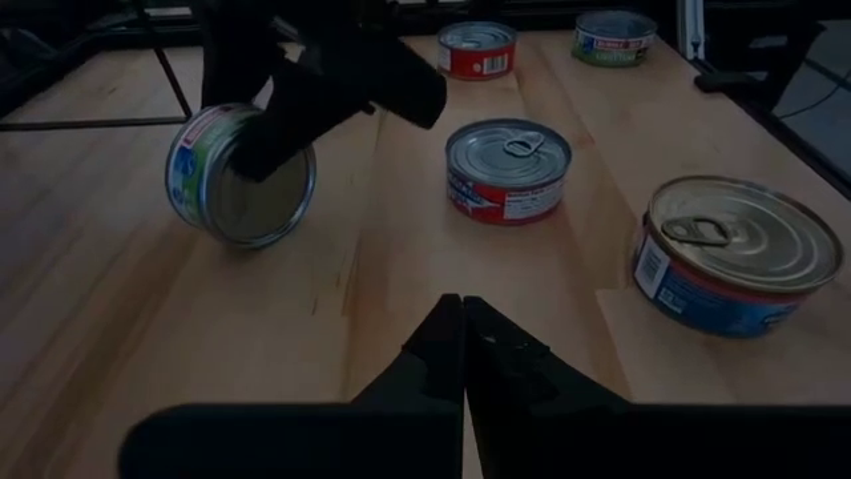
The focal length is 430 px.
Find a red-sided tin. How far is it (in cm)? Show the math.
Location: (507, 153)
Edge pixels: (448, 171), (565, 171)
Apparent size = 565 - 448 = 117 px
True size: about 7.5 cm
Distance from the camera = focal length * true size / apparent size = 430 * 7.5 / 117 = 27.6 cm
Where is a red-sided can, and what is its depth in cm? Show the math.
Location: (476, 41)
Edge pixels: (439, 50), (513, 50)
Apparent size = 513 - 439 = 74 px
True size: about 7.7 cm
Distance from the camera = focal length * true size / apparent size = 430 * 7.7 / 74 = 44.7 cm
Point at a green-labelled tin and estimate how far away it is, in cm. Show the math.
Location: (616, 33)
Edge pixels: (575, 39), (654, 39)
Apparent size = 654 - 575 = 79 px
True size: about 8.1 cm
Distance from the camera = focal length * true size / apparent size = 430 * 8.1 / 79 = 44.1 cm
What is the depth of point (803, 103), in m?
1.921
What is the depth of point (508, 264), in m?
0.262
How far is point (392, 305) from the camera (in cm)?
24.3
